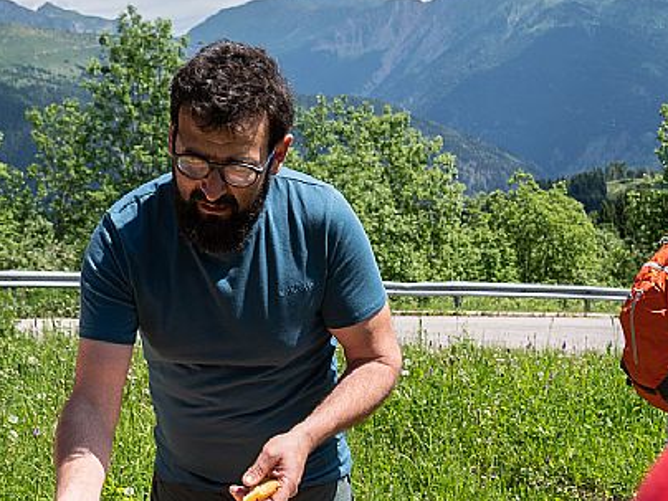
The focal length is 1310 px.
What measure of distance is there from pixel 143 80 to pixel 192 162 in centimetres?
4715

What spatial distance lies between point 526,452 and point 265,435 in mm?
4734

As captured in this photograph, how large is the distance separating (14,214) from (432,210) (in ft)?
74.8

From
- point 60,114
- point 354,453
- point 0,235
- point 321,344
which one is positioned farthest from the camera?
point 60,114

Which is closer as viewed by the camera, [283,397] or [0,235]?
[283,397]

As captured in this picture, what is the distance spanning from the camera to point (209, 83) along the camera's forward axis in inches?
132

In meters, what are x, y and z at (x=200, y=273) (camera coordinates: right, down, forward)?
(-0.36, 0.06, 3.55)

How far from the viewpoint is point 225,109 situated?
11.0ft

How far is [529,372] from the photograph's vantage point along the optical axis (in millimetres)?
9979

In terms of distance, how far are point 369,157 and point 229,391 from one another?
2074 inches

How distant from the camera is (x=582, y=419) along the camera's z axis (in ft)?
29.0

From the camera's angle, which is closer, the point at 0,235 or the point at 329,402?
the point at 329,402

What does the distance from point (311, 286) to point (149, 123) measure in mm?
46101

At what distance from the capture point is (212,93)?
3.35 meters

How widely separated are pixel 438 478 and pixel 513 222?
6153 centimetres

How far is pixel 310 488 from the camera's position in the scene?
3.71m

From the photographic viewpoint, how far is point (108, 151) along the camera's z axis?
49067 millimetres

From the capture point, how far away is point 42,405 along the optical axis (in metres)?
8.52

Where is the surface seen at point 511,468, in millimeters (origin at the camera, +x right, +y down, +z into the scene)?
(1039, 1294, 7942)

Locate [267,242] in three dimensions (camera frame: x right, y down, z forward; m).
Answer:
(-0.18, -0.02, 3.57)

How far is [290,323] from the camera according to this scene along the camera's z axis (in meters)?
3.60

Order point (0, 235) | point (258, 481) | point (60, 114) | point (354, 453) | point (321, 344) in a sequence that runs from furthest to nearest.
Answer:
1. point (60, 114)
2. point (0, 235)
3. point (354, 453)
4. point (321, 344)
5. point (258, 481)

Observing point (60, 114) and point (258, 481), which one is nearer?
point (258, 481)
